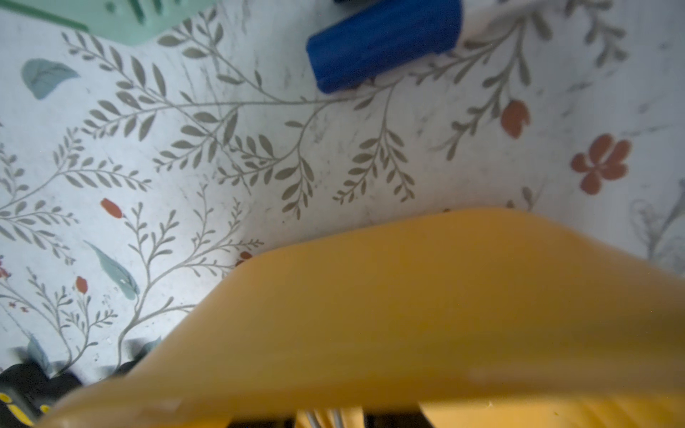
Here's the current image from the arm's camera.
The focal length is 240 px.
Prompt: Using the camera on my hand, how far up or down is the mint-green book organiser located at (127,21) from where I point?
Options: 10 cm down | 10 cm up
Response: 10 cm up

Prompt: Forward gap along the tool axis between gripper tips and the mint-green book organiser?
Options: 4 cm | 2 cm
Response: 2 cm

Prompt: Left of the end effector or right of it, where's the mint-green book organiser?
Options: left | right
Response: left

